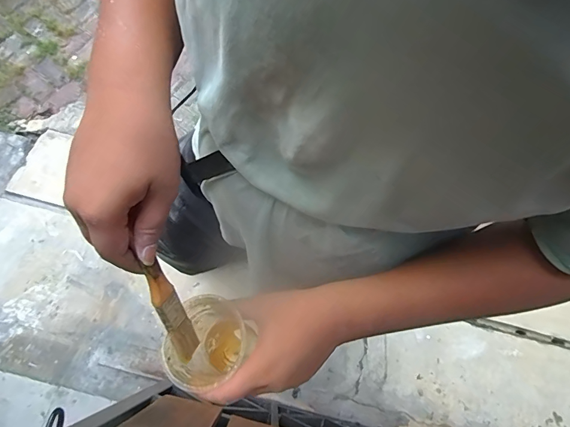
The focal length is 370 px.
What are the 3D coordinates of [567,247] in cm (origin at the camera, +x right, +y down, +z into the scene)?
(22.5, 2.7, 29.2)

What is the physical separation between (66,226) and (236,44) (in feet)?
4.847

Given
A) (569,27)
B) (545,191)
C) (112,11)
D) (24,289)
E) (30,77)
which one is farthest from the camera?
(30,77)

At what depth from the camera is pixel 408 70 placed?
186 mm

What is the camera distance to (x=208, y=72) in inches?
10.85

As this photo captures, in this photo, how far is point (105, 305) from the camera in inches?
52.22

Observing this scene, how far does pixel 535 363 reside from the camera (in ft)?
4.295

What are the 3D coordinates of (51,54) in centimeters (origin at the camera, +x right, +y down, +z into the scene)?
(-114.4, -77.7, 181.0)

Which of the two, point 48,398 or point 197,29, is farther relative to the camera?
point 48,398

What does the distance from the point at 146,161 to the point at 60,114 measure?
5.751 ft

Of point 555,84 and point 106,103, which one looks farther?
point 106,103

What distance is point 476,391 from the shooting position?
4.157ft

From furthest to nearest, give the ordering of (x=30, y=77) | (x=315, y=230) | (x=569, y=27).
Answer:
(x=30, y=77)
(x=315, y=230)
(x=569, y=27)

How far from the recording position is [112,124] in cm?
25.8

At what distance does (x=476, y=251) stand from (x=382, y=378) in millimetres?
1077

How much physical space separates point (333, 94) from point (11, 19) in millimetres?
2361

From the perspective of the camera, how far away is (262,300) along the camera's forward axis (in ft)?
1.233

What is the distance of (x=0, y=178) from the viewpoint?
62.15 inches

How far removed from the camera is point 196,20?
0.246 metres

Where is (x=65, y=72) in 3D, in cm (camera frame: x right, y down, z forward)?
(-106.1, -68.4, 178.8)

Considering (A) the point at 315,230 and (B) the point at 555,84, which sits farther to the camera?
(A) the point at 315,230

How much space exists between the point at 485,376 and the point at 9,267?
175.8 cm

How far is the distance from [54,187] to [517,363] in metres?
1.928
